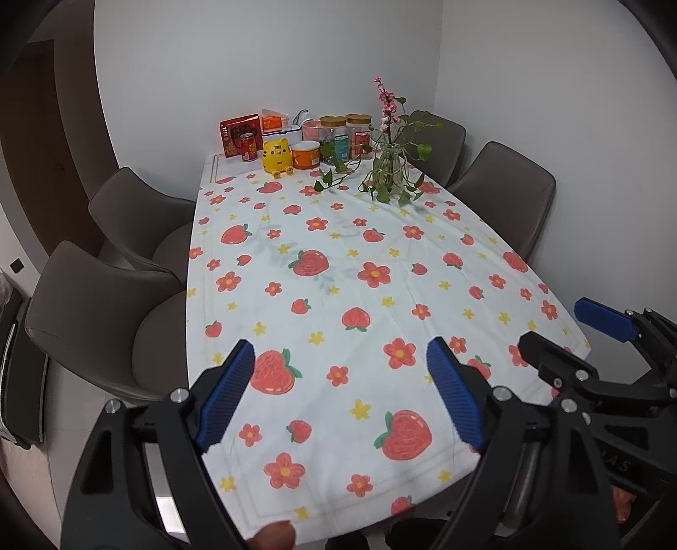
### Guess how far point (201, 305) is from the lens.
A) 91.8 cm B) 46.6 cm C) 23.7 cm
B

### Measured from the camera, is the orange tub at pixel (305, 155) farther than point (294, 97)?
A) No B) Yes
A

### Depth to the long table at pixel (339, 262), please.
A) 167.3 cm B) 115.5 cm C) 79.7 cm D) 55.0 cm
D

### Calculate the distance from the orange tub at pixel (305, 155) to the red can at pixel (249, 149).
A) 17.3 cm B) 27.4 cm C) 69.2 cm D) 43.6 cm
B

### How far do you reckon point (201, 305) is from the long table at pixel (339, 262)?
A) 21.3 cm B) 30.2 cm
B

